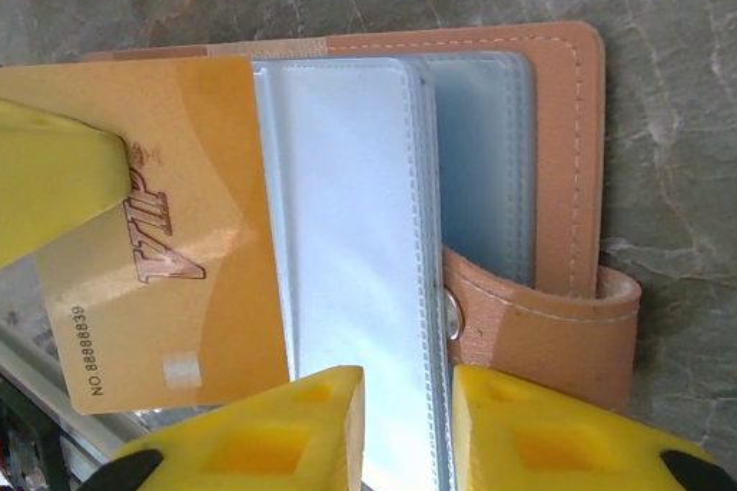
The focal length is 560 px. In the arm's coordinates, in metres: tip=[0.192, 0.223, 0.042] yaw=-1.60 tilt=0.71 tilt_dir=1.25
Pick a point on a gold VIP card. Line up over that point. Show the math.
Gold VIP card: at (159, 231)
Where the gripper would land: (437, 372)
Offset right in the picture ~ -0.067 m
Offset up in the picture ~ 0.015 m
Picture right, in the arm's axes = (cos(yaw), sin(yaw)) = (cos(-1.60), sin(-1.60)) = (-0.029, -1.000)
Picture up, in the arm's axes = (-sin(yaw), cos(yaw)) = (1.000, -0.029)
Move = offset right * picture right + offset up * picture up = -0.067 * (-0.029, -1.000) + 0.015 * (1.000, -0.029) = (0.017, 0.067) m
Goal = tip + move = (0.192, 0.223) + (0.017, 0.067) = (0.209, 0.290) m
Distance to move = sqrt(0.017**2 + 0.067**2) = 0.069 m
Lined up to begin with (within 0.02 m)? 0.069 >= 0.02, so no
